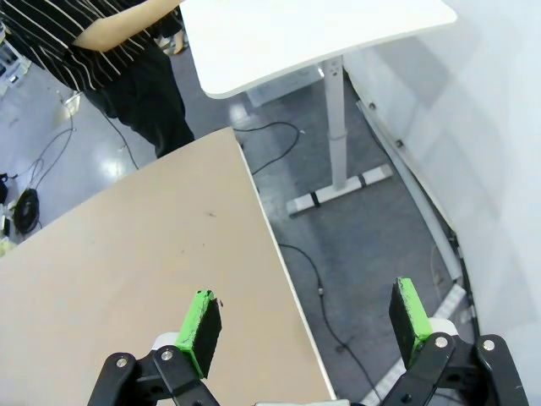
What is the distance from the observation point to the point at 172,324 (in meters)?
0.40

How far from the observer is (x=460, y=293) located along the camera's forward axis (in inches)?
42.92

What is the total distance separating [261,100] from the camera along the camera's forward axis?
1761mm

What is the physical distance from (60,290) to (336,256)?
3.586 ft

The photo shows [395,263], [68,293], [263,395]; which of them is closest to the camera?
[263,395]

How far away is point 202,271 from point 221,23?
0.53 metres

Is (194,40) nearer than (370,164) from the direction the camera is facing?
Yes

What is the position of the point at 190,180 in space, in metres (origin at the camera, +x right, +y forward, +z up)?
(-0.122, 0.490, 0.052)

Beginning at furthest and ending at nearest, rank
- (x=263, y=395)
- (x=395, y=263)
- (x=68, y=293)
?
(x=395, y=263) > (x=68, y=293) > (x=263, y=395)

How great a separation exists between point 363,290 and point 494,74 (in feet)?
3.22

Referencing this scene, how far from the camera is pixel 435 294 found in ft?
3.71

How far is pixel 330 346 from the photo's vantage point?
3.862ft

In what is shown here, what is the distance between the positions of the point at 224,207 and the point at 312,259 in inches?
37.66

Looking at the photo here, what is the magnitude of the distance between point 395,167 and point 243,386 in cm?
131.5

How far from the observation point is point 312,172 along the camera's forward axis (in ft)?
4.94

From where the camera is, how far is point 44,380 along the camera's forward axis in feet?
1.36

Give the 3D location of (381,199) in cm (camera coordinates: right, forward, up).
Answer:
(53.9, 136.6, 6.1)

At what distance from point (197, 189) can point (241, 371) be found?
0.922ft

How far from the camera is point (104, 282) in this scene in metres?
0.46

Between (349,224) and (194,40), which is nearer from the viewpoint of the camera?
(194,40)

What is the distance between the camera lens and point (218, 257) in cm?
42.2

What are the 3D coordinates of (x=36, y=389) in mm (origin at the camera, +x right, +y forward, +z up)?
(-453, 409, -351)
